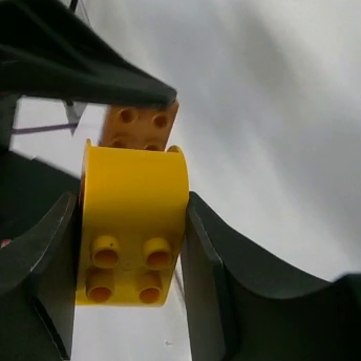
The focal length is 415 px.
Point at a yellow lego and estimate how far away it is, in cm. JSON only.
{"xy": [131, 224], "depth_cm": 12.5}
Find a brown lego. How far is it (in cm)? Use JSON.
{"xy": [140, 125], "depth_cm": 18.4}
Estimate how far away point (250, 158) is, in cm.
27.8
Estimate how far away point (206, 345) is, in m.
0.095
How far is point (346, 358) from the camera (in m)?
0.040
